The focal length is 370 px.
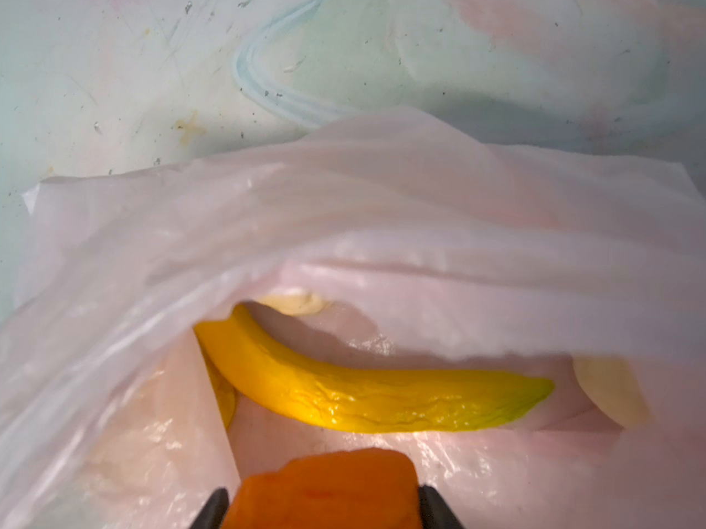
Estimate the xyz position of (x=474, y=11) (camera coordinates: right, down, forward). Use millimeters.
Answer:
(68, -135, 233)

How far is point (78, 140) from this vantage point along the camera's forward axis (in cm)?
25.9

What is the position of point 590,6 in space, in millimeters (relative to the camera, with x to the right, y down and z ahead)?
(126, -129, 224)

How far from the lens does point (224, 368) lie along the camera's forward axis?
180mm

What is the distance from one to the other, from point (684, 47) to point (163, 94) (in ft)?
0.985

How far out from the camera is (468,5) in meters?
0.234

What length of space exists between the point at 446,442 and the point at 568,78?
192 millimetres

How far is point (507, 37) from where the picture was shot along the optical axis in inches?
8.96

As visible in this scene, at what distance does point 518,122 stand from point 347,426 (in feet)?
0.577

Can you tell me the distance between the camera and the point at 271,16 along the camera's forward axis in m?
0.253

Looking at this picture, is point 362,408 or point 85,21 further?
point 85,21

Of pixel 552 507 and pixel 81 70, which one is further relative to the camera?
pixel 81 70

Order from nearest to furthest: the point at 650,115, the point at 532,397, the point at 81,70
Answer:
1. the point at 532,397
2. the point at 650,115
3. the point at 81,70

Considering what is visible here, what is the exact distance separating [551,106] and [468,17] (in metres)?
0.069

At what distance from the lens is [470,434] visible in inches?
7.49

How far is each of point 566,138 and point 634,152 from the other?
3.2cm

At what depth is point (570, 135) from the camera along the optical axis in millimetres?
213

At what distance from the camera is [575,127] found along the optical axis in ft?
0.700

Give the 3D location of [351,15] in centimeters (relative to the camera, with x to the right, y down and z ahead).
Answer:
(-0.2, -14.4, 24.4)

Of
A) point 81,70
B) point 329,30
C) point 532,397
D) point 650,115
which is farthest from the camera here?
point 81,70

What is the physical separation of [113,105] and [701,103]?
0.348 m

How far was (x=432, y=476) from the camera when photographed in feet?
0.619

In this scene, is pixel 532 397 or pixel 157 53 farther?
pixel 157 53
